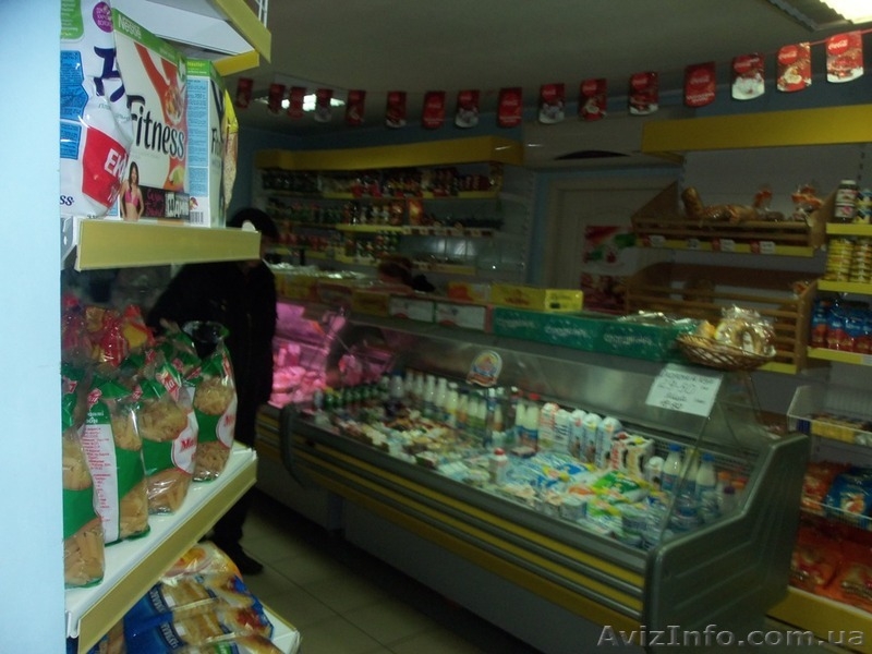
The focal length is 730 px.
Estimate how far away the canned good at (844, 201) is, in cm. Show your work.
Endpoints: (849, 179), (842, 222)
True size: about 18.2 cm
Size in the image = sqrt((849 - 842)^2 + (222 - 179)^2) = 44 px
Distance from the camera = focal length * true size / size in the image = 730 * 18.2 / 44 = 302.0 cm
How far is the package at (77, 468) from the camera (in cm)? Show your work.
Endpoints: (80, 370), (85, 587)
True size: about 25.7 cm
Size in the image = sqrt((85 - 80)^2 + (587 - 370)^2) = 217 px
Distance from the camera = focal length * true size / size in the image = 730 * 25.7 / 217 = 86.5 cm
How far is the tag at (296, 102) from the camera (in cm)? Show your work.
Endpoints: (297, 86), (294, 117)
True size: about 15.2 cm
Size in the image = sqrt((297 - 294)^2 + (117 - 86)^2) = 31 px
Distance from the camera = focal length * true size / size in the image = 730 * 15.2 / 31 = 357.9 cm
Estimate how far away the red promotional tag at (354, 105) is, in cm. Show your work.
Endpoints: (357, 89), (353, 125)
True size: about 16.3 cm
Size in the image = sqrt((357 - 353)^2 + (125 - 89)^2) = 36 px
Distance from the camera = focal length * true size / size in the image = 730 * 16.3 / 36 = 330.5 cm
